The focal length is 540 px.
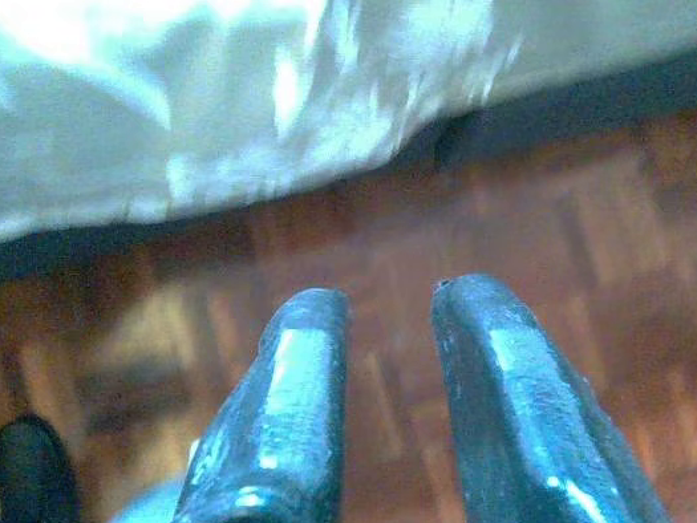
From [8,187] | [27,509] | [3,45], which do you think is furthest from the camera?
[27,509]

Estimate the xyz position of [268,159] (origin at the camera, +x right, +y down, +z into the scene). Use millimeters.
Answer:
(-56, -71, 376)

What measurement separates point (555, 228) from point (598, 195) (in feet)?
0.249

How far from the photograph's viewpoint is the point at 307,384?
0.214ft

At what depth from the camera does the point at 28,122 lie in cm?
29.7

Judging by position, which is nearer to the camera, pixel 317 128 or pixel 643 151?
pixel 317 128

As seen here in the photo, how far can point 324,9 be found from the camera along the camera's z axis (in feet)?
0.929

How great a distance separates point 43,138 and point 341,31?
0.180 metres

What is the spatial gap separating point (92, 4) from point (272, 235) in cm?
43.4

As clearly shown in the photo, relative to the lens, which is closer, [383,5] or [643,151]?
[383,5]

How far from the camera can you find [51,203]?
38.8 centimetres

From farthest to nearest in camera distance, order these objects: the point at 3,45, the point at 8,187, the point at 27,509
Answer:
the point at 27,509 > the point at 8,187 > the point at 3,45

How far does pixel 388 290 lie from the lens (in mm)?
691

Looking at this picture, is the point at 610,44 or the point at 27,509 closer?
the point at 610,44

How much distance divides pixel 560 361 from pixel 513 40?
1.174 ft

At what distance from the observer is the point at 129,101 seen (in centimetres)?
30.0

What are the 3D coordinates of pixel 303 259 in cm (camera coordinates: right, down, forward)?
(-5.9, -0.3, 68.9)

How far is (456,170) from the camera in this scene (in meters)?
0.693

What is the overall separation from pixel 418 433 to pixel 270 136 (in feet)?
1.569

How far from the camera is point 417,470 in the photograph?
2.256 feet

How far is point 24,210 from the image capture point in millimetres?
394

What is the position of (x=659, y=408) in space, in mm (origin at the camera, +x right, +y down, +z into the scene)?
(425, 201, 700)

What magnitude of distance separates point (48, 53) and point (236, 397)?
10.80 inches
